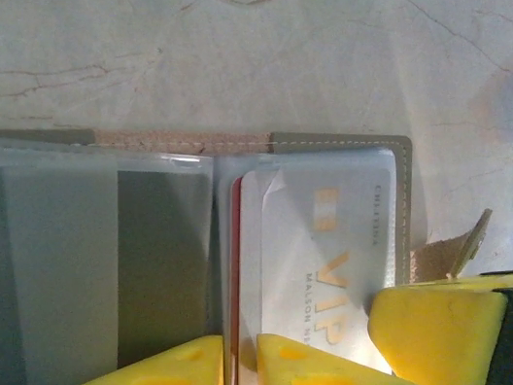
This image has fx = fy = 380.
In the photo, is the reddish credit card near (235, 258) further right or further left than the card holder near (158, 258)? right
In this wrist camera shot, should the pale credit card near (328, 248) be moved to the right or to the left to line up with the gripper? left
